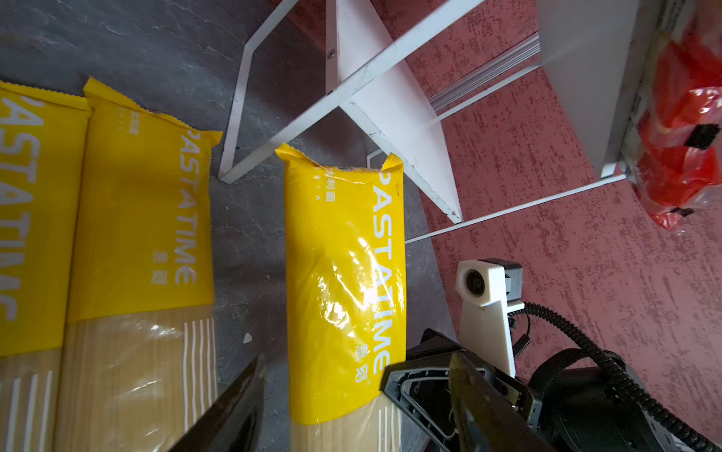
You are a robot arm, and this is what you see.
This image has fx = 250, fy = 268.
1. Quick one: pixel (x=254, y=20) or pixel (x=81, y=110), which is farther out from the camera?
Pixel (x=254, y=20).
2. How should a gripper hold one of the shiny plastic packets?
Gently, without crushing or tearing it
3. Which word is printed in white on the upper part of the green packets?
The packets are yellow on their upper part, not green, and the word on them is PASTATIME.
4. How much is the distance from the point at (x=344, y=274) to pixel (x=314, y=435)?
8.8cm.
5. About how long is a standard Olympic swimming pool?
A standard Olympic swimming pool is 50 metres long.
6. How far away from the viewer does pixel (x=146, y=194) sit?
18.1cm.
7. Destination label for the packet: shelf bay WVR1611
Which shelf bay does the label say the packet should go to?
Shelf bay WVR1611
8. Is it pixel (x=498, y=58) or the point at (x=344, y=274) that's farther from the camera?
Pixel (x=498, y=58).
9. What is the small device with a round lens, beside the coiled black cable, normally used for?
Capturing images or video
